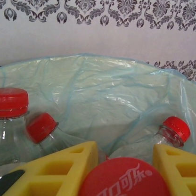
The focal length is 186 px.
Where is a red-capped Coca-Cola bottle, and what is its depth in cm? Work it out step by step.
Location: (124, 182)
Opposite edges: (86, 176), (161, 176)
Apparent span = 161 - 86 = 75 px
True span ≈ 2.6 cm
Depth = focal length · true span / apparent span = 186 · 2.6 / 75 = 6.4 cm
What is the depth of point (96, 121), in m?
0.249
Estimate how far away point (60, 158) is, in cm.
7.2
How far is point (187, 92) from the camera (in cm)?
19.4
